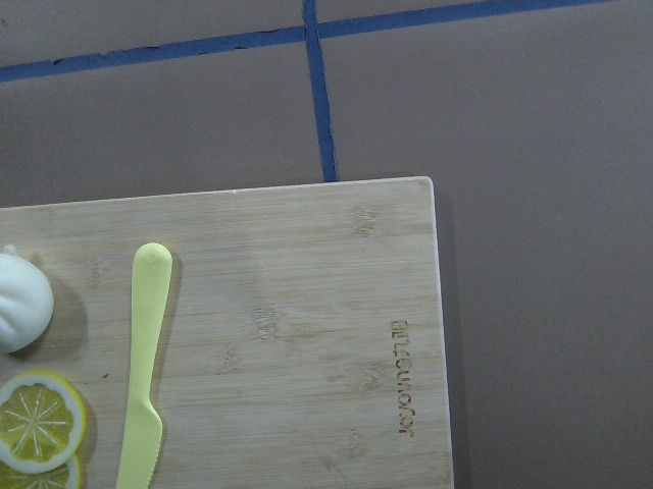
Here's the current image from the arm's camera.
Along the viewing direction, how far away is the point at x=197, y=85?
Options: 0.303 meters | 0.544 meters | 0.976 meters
0.303 meters
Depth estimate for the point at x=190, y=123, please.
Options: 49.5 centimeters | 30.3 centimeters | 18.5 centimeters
30.3 centimeters
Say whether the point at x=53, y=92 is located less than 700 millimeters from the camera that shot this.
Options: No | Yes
Yes
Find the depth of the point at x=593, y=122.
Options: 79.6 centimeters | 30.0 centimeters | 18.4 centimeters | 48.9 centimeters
30.0 centimeters
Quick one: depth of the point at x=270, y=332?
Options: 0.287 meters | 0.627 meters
0.287 meters
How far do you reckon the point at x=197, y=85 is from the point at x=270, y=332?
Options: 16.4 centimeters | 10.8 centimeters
16.4 centimeters
